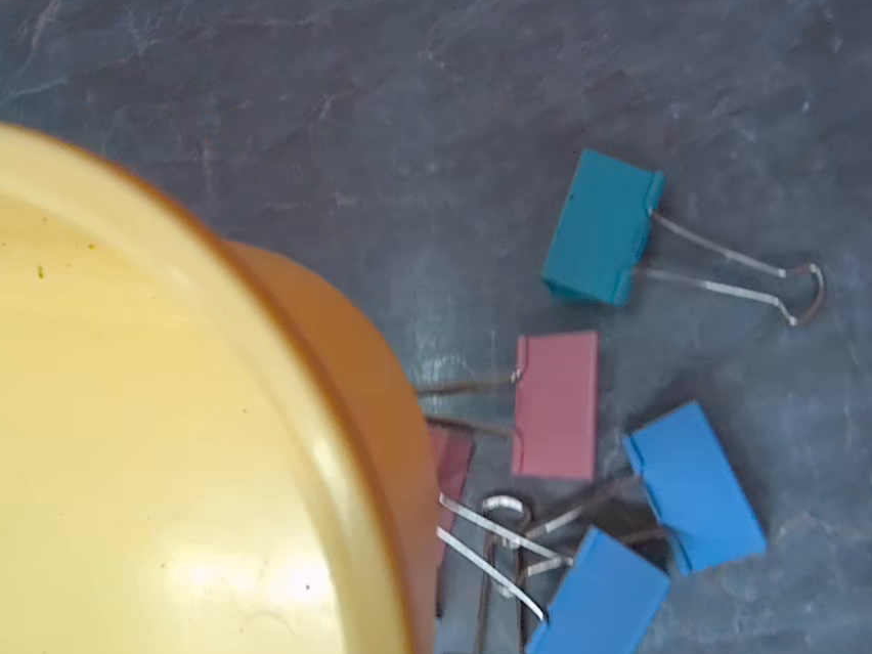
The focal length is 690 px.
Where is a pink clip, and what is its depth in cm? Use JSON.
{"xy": [552, 360], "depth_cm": 27.2}
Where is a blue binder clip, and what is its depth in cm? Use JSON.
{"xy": [606, 220], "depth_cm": 27.0}
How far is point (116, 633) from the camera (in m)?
0.152
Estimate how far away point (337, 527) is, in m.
0.065
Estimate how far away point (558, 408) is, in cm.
26.8
